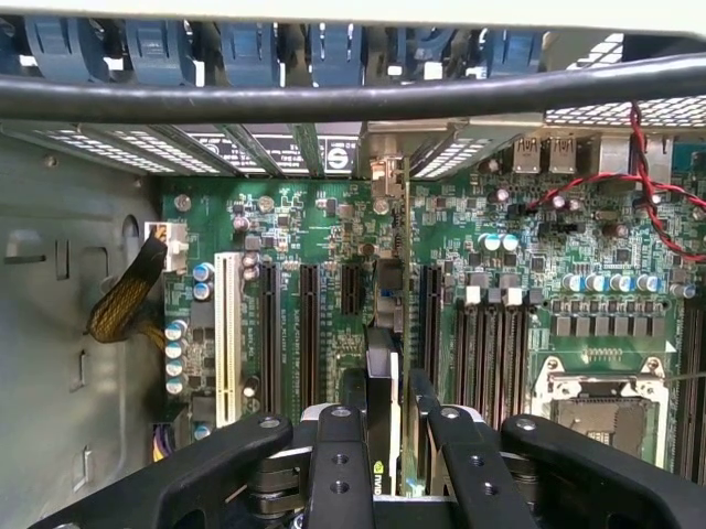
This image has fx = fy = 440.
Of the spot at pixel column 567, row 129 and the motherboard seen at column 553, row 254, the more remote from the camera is the motherboard seen at column 553, row 254.
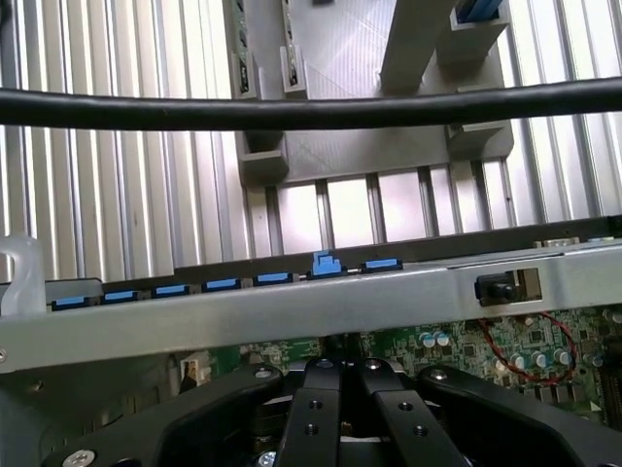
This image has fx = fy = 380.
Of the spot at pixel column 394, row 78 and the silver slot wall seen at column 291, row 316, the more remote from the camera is the spot at pixel column 394, row 78.
